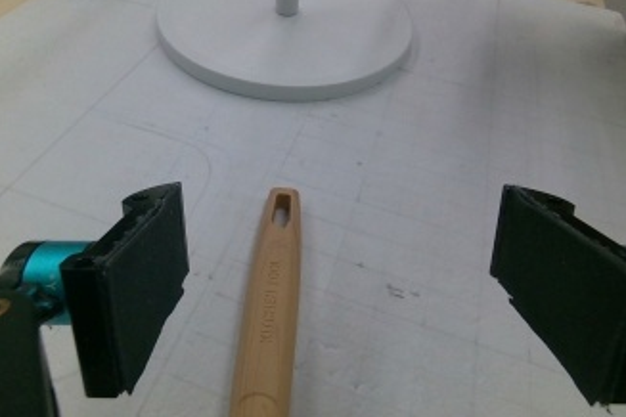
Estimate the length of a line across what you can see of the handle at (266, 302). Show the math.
Physical size ~ 2.3 cm
Edges: (243, 300), (297, 305)
Size in the image = sqrt((297 - 243)**2 + (305 - 300)**2) = 54 px
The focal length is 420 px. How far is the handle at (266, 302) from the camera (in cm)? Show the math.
Depth = focal length * physical size / size in the image = 420 * 2.3 / 54 = 17.9 cm
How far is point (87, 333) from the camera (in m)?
0.068
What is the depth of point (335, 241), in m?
0.217
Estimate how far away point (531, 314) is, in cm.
8.5
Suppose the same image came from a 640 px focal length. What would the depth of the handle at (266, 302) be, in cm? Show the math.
Depth = focal length * physical size / size in the image = 640 * 2.3 / 54 = 27.3 cm
